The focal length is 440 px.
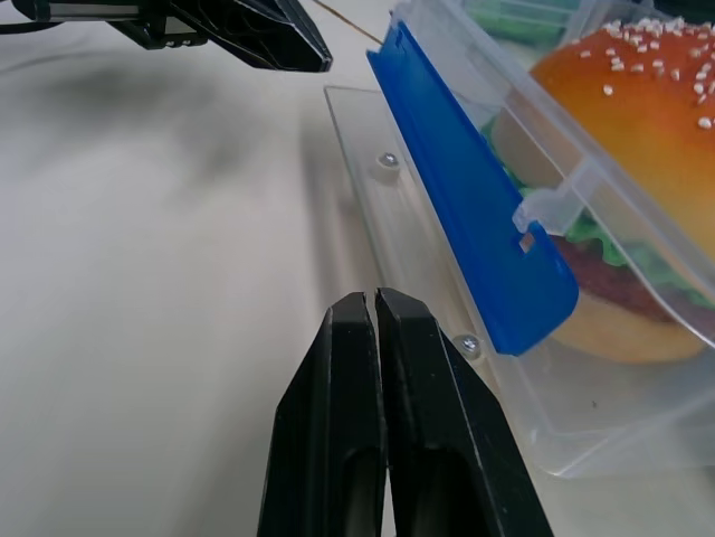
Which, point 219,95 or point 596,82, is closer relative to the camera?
point 596,82

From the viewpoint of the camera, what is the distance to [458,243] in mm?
131

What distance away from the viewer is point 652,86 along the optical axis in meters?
0.12

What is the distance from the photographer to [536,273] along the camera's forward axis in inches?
4.11

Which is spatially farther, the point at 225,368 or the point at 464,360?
the point at 225,368

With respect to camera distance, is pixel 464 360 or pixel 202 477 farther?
pixel 202 477

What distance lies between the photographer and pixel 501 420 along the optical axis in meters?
0.06

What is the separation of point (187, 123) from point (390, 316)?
0.704ft

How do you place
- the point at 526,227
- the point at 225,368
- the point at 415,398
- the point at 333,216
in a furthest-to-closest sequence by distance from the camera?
the point at 333,216 → the point at 225,368 → the point at 526,227 → the point at 415,398

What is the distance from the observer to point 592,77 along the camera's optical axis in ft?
0.41

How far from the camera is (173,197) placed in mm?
208

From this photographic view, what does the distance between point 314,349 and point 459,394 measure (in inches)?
0.96

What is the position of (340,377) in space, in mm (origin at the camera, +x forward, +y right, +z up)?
(65, -2, -16)

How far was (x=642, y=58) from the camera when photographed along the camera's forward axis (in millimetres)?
125

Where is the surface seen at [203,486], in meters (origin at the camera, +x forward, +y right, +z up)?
(0.125, -0.042, -0.062)

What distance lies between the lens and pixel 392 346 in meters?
0.07

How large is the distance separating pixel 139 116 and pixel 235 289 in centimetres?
13.4

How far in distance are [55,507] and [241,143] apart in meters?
0.18

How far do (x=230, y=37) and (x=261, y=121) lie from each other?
0.07 metres

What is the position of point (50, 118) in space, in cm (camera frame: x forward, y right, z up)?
(22.8, -15.7, 7.7)

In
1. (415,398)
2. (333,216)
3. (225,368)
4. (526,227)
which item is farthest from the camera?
(333,216)

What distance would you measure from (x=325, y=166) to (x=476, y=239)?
140 millimetres

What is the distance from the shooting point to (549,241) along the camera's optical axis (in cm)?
10.1
